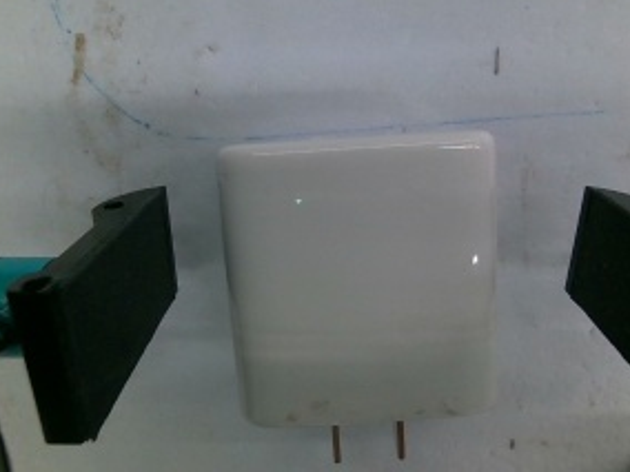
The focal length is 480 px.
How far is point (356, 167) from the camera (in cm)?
7.6
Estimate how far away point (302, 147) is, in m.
0.076
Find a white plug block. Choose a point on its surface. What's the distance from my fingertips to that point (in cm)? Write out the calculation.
Where the fingertips would meet: pixel (369, 238), depth ≈ 11.4 cm
White plug block: pixel (358, 216), depth ≈ 7.6 cm
Forward = object depth − fingertip depth = 7.6 − 11.4 = -3.8 cm
Right of the fingertips ≈ -0.5 cm
Down from the fingertips ≈ -0.6 cm
Straight-line distance = √(forward² + right² + down²) = √((-3.8)² + (-0.5)² + (-0.6)²) = 3.9 cm
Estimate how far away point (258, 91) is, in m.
0.100
